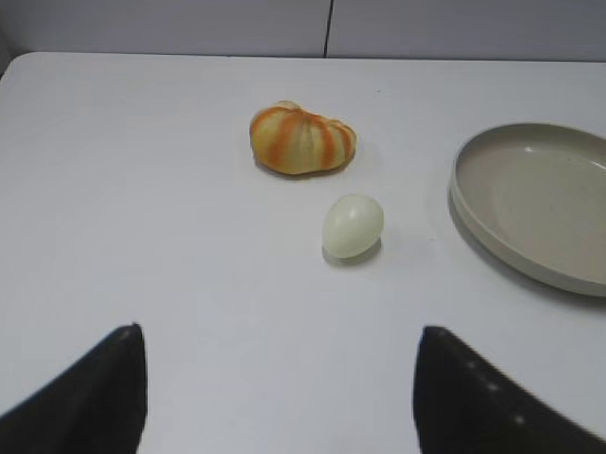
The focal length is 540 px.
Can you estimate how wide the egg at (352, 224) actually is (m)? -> Looks like 0.048 metres.
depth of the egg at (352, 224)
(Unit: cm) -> Close to 43.9 centimetres.
